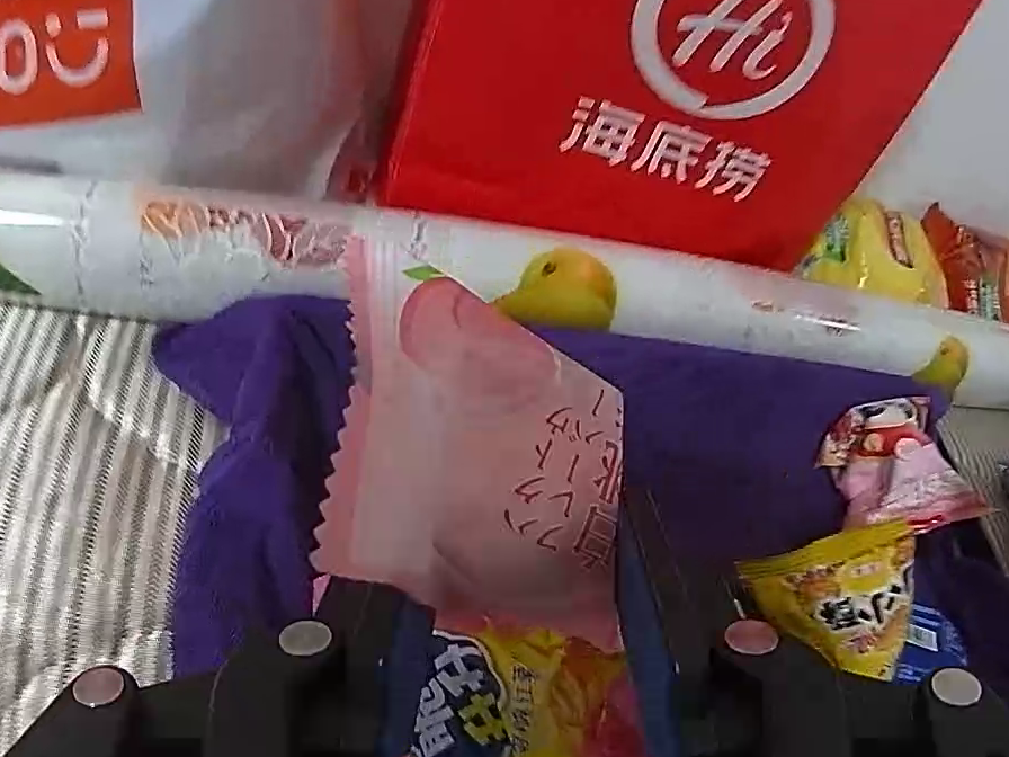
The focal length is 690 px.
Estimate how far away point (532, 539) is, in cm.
9.8
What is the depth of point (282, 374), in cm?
21.0
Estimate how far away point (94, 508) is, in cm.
19.3
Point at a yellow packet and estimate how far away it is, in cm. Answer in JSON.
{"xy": [839, 593], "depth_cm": 21.8}
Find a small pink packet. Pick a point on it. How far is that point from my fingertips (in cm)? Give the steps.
Where the fingertips would meet: at (523, 511), depth ≈ 13.1 cm
Small pink packet: at (476, 481), depth ≈ 9.7 cm
Forward = object depth - fingertip depth = 9.7 - 13.1 = -3.4 cm
Right of the fingertips ≈ -0.7 cm
Down from the fingertips ≈ -1.3 cm
Distance = √(forward² + right² + down²) = √((-3.4)² + (-0.7)² + (-1.3)²) = 3.7 cm
